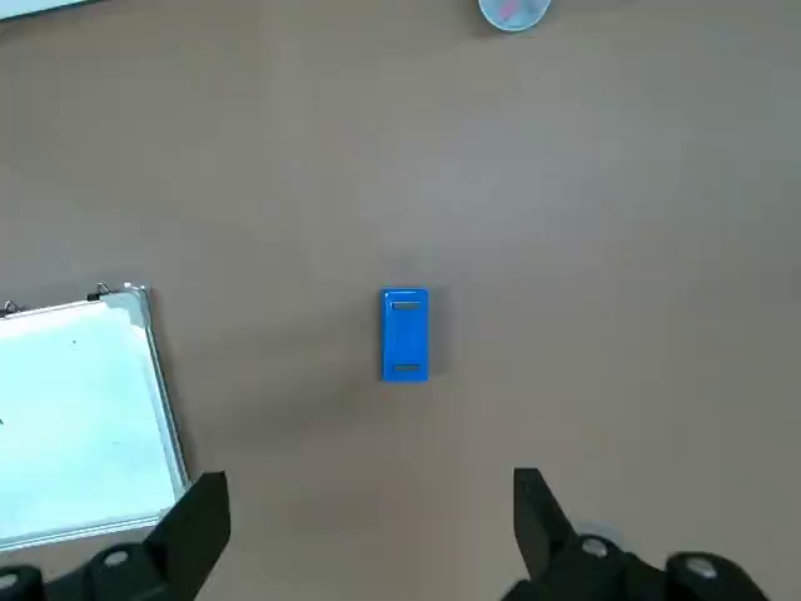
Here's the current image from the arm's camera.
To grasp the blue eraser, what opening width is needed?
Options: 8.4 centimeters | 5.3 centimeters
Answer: 5.3 centimeters
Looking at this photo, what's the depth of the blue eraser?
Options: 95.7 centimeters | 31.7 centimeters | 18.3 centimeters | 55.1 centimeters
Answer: 55.1 centimeters
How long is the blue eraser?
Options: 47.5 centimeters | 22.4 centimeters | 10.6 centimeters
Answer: 10.6 centimeters
